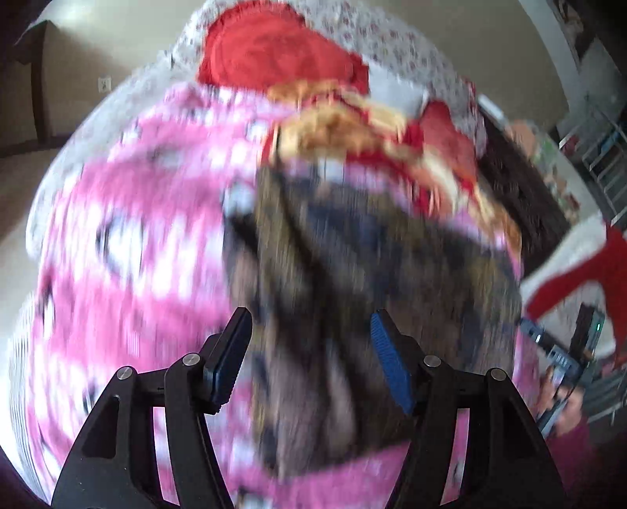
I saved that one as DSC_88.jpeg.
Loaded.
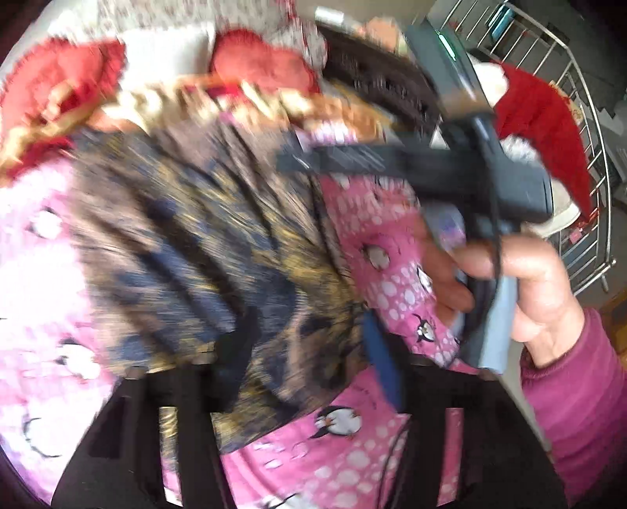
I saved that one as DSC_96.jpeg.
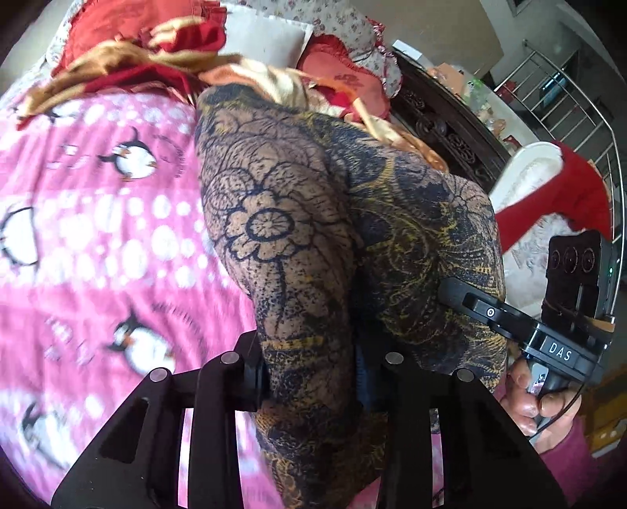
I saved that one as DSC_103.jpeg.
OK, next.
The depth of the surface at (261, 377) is 7.4 cm.
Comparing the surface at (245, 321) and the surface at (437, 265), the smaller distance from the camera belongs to the surface at (437, 265).
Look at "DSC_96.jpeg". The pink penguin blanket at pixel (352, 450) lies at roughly 18.4 cm from the camera.
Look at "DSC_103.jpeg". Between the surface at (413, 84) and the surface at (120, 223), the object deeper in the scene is the surface at (413, 84).
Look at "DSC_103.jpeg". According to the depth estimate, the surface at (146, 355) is 11.8 cm from the camera.
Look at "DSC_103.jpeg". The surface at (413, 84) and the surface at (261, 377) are 137.6 cm apart.
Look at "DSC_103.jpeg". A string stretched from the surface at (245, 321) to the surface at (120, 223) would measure 11.0 cm.
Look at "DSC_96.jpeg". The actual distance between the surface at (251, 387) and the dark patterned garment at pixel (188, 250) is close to 11.2 cm.
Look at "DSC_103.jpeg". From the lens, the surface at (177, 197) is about 14.3 cm away.
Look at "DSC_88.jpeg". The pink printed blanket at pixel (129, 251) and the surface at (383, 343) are 20.3 cm apart.
